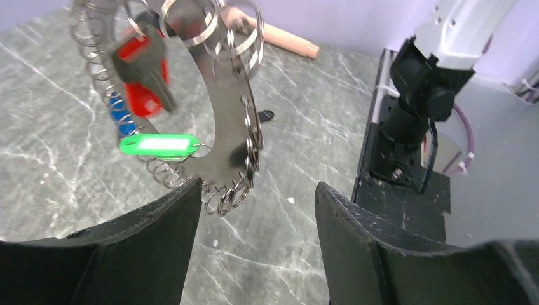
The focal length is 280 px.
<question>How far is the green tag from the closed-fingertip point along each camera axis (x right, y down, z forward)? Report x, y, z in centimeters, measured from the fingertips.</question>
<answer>(-5.5, -2.2, 2.4)</answer>
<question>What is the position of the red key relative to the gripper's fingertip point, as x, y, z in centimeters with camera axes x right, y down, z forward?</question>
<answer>(-6.9, -4.8, 1.0)</answer>
